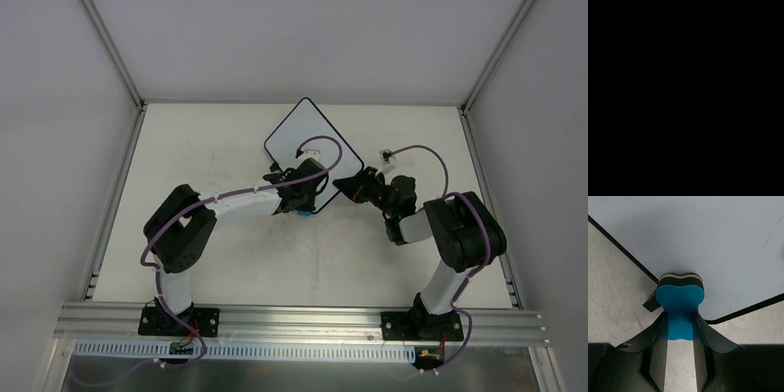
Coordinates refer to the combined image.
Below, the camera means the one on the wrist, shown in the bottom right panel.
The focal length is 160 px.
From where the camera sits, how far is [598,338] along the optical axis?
19.1cm

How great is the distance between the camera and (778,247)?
0.323ft

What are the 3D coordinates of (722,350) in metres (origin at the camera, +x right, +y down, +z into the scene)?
(0.015, 0.023, 0.065)

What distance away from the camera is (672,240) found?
126mm

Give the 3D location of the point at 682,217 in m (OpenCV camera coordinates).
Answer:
(-0.002, -0.053, 0.113)

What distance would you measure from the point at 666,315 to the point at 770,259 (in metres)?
0.086

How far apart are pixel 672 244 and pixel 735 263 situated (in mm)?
52

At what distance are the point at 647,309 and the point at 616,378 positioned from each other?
0.135 metres

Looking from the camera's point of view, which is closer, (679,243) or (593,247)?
(679,243)

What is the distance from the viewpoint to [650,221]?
0.399 feet

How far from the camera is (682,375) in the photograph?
212 millimetres

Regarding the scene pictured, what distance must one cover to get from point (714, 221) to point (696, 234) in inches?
0.64

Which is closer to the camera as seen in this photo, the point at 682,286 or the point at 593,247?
the point at 682,286

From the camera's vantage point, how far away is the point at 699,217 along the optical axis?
0.359ft

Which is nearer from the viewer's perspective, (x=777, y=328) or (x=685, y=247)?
(x=685, y=247)

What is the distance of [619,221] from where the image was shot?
0.421 feet

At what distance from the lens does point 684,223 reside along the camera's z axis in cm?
11.5
